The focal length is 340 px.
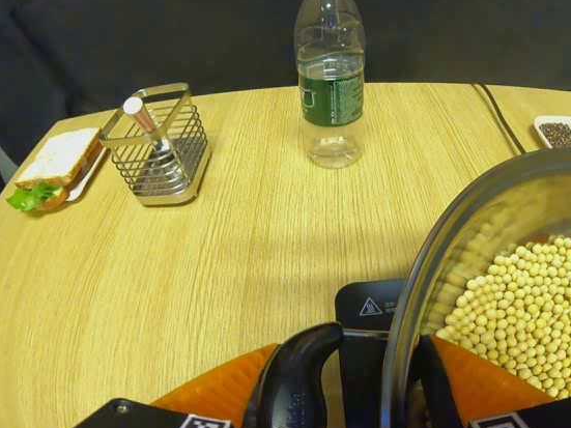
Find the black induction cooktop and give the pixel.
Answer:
(373,300)

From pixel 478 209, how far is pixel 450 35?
1.480 ft

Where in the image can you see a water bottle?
[330,67]

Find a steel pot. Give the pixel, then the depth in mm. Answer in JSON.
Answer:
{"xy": [512, 211], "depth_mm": 153}

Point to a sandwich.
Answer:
(52, 171)

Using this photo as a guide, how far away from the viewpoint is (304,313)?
9.82 inches

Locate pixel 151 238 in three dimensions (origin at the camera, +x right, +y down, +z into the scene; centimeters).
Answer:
(-14.8, 3.2, 34.3)

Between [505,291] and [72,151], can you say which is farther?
[72,151]

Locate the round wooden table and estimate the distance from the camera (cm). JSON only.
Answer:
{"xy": [151, 280], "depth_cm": 30.6}

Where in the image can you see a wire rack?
(161, 144)

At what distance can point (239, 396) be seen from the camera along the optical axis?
3.68 inches

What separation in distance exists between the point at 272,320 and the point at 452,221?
6.93 inches

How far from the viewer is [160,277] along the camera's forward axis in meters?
0.307

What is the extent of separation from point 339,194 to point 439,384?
258 mm

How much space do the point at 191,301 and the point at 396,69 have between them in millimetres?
491

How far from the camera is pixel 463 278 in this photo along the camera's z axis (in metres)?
0.163

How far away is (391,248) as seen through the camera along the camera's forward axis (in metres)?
0.275

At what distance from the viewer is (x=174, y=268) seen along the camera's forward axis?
310mm

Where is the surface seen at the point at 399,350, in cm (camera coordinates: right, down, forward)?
(3.6, 5.3, 9.7)

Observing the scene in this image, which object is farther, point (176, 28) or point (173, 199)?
point (176, 28)

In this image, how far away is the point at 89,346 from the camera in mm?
264

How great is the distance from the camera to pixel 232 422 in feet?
0.254

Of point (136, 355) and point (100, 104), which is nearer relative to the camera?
point (136, 355)
